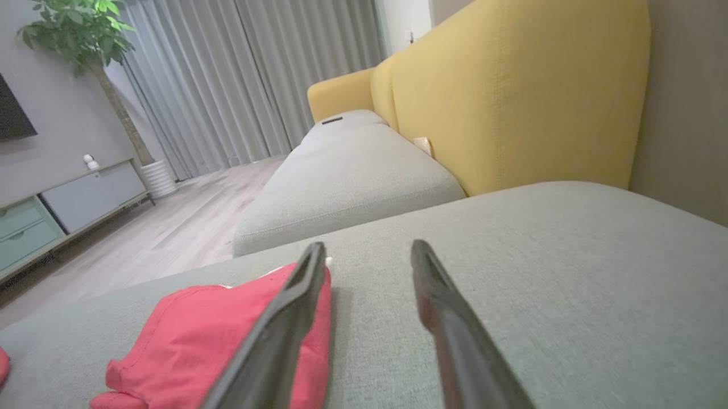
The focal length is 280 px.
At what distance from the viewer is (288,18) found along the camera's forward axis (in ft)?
9.952

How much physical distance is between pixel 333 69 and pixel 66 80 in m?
2.567

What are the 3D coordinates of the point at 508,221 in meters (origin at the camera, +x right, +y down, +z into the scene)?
(0.174, -0.007, 0.338)

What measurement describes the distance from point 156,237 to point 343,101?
1.906 metres

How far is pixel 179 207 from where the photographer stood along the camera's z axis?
2400mm

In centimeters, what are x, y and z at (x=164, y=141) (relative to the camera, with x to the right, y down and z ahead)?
(-253.0, -109.2, 348.8)

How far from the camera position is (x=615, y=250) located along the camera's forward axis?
0.833ft

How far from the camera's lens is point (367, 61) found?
3.264 meters

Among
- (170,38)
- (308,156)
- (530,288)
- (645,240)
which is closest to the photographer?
(530,288)

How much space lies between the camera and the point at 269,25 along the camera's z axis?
3048 millimetres

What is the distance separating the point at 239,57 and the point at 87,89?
1.526 metres

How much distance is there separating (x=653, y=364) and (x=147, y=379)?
0.315 meters

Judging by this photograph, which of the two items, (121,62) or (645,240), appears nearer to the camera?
(645,240)

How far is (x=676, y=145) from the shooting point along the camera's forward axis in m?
0.468

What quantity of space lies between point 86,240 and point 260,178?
58.66 inches

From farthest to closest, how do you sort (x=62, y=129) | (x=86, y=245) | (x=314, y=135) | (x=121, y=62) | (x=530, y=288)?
1. (x=121, y=62)
2. (x=62, y=129)
3. (x=86, y=245)
4. (x=314, y=135)
5. (x=530, y=288)

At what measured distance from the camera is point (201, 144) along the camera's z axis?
353.4 centimetres

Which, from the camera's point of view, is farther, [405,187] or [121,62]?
[121,62]

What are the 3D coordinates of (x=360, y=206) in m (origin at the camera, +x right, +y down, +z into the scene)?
(-0.010, -0.045, 0.611)

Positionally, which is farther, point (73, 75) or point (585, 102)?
point (73, 75)

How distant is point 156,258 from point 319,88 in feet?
6.553

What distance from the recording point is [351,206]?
61.4cm

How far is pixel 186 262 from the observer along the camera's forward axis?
1.374 meters
